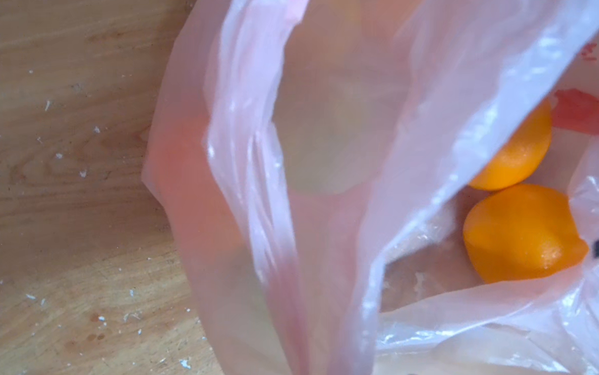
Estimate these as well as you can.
**Question:** Which of the two, pixel (448, 234) or pixel (583, 254), is further from the camera?
**Answer:** pixel (448, 234)

**Question:** What's the depth to pixel (509, 223) (millimeters)?
**Answer:** 217 mm

**Question:** How far does pixel (585, 242) lie from the point of view of this shot (millimeters)?
**Answer:** 203 mm

